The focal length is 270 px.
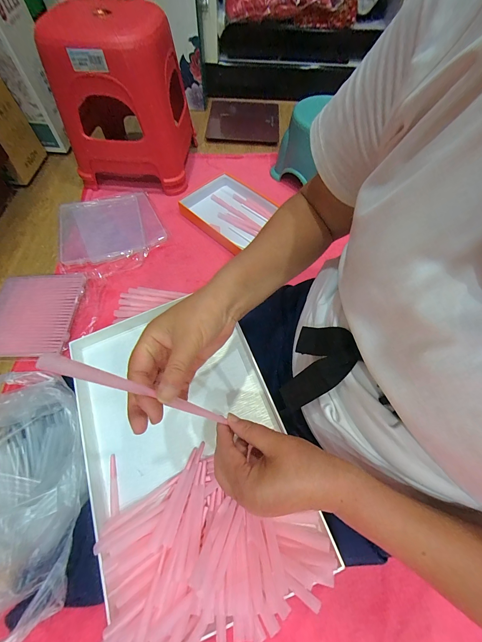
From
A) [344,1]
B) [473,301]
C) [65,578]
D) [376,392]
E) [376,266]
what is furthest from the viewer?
[344,1]

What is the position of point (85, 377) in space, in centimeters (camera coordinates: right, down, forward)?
(-10.9, 3.9, 19.0)

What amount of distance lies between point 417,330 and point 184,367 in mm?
178

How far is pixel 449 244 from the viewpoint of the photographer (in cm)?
16.2

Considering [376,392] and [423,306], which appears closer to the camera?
[423,306]

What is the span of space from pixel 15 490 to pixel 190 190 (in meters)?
0.804

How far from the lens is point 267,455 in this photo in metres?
0.254

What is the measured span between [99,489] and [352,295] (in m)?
0.392

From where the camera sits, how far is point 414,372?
0.594 ft

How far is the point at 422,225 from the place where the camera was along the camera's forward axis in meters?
0.170

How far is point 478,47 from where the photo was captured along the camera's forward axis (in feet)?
0.467

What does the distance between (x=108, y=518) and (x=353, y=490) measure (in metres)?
0.302

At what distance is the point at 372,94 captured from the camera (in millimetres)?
220

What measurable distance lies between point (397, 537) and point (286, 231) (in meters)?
0.312

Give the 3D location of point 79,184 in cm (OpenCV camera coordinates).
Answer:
(-50.5, -42.9, 83.9)

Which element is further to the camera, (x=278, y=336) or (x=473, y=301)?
(x=278, y=336)

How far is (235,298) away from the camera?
280mm

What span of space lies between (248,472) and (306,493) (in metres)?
0.052

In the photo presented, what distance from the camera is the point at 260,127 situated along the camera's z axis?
3.734ft

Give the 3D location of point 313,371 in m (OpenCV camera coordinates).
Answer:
(0.074, 0.051, 0.275)

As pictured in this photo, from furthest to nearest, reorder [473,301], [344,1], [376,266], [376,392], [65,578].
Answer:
[344,1] > [65,578] > [376,392] > [376,266] > [473,301]

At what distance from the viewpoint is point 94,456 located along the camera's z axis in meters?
0.374

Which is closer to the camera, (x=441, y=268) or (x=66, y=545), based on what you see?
(x=441, y=268)
